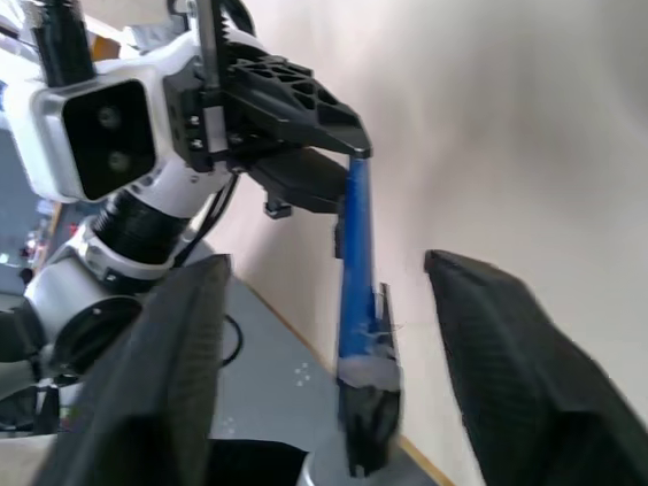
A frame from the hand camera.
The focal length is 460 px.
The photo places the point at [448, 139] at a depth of 24.4 cm.
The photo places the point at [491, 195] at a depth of 21.4 cm.
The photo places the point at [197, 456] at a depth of 6.8 cm.
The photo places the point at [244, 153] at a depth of 18.7 cm.
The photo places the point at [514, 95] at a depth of 21.7 cm.
